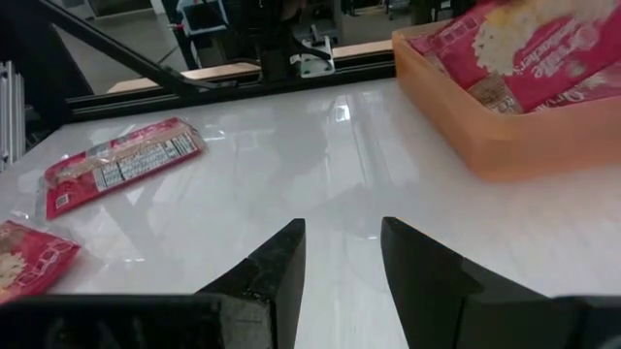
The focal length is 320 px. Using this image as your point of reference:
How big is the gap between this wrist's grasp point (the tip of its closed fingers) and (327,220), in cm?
14.5

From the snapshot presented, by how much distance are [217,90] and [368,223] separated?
1.064 feet

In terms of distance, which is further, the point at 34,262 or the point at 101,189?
the point at 101,189

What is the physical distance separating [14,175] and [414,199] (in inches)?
18.54

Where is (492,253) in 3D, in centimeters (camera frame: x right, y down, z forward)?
(12.1, 5.2, 20.8)

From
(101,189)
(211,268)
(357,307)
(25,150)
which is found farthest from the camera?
(25,150)

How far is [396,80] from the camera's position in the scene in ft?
1.419

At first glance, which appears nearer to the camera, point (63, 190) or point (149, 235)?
point (149, 235)

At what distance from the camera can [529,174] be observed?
0.251 meters

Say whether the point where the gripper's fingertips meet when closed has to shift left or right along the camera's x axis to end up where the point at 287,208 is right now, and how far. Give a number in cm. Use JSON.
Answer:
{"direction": "left", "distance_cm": 3.1}

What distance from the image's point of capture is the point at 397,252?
0.293 feet

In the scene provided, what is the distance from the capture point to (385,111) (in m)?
0.372

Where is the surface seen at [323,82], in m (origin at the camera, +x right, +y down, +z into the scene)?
(0.017, -0.134, 0.449)

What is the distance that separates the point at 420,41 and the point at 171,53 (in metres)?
3.904

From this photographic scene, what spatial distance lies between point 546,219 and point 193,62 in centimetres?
269.5

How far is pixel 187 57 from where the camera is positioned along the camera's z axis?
8.029 ft

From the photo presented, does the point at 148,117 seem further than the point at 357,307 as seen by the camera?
Yes

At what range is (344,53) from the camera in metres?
0.517

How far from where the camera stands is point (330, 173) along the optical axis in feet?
0.981

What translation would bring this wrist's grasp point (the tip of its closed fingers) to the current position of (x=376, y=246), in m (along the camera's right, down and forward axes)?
(0.036, 0.033, 0.117)

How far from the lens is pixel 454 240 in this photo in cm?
22.0

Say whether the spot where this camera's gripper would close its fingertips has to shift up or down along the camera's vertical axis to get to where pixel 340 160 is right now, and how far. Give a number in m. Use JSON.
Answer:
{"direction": "up", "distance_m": 0.034}

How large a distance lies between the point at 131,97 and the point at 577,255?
582 millimetres

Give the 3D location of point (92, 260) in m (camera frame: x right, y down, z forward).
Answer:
(-0.181, 0.069, 0.255)

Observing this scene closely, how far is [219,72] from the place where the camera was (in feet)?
1.826

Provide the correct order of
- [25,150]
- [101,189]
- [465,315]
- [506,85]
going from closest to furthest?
[465,315], [506,85], [101,189], [25,150]

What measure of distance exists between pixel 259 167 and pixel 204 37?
2.402 meters
